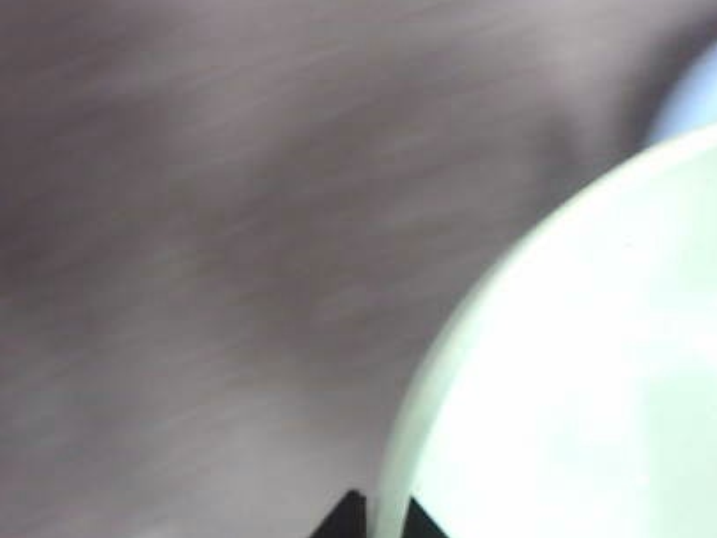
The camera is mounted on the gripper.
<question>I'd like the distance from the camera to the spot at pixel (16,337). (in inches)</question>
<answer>Approximately 9.0 in.</answer>
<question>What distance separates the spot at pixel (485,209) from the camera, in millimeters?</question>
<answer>The spot at pixel (485,209) sits about 274 mm away.</answer>
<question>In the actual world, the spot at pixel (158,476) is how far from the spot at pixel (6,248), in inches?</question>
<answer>Roughly 3.1 in in a straight line.</answer>
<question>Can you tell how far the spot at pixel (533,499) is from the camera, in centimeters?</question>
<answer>The camera is 15.0 cm from the spot at pixel (533,499).</answer>
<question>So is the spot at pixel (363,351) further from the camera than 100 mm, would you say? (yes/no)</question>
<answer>Yes.</answer>
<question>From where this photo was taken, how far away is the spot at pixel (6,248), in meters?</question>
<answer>Somewhere near 0.232 m.</answer>
